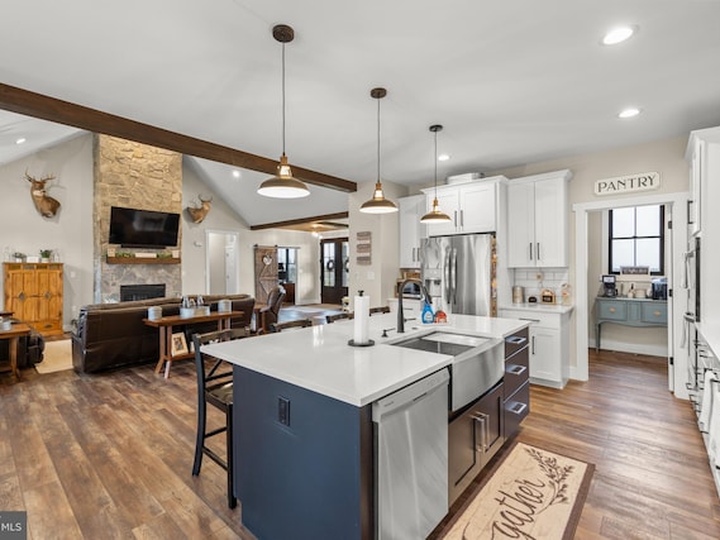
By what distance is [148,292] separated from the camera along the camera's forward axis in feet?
25.3

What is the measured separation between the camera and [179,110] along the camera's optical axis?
118 inches

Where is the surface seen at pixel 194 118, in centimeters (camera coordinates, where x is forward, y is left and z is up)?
(316, 146, 133)

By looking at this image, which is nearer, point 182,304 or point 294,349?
point 294,349

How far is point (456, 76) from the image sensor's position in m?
2.60

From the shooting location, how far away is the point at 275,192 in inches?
93.0

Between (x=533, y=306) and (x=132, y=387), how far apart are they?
4.68 meters

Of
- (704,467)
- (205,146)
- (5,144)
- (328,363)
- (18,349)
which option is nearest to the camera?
(328,363)

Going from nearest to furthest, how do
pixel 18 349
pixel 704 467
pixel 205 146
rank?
pixel 704 467 < pixel 205 146 < pixel 18 349

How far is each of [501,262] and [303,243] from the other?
30.6ft

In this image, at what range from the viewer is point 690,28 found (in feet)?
7.01

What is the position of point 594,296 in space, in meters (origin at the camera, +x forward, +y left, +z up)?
(5.98, -3.67, -0.42)

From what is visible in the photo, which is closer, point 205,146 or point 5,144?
point 205,146

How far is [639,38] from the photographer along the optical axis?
7.26ft

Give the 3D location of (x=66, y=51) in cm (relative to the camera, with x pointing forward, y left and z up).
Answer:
(215, 178, 132)

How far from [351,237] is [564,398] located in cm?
347

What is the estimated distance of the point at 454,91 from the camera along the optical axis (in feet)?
9.25

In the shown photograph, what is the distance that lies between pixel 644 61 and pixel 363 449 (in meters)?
2.92

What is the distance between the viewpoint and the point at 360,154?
4.29 m

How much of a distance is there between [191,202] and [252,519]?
350 inches

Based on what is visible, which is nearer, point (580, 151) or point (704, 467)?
point (704, 467)

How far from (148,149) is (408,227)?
5.99 m

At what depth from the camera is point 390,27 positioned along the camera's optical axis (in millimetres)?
2051
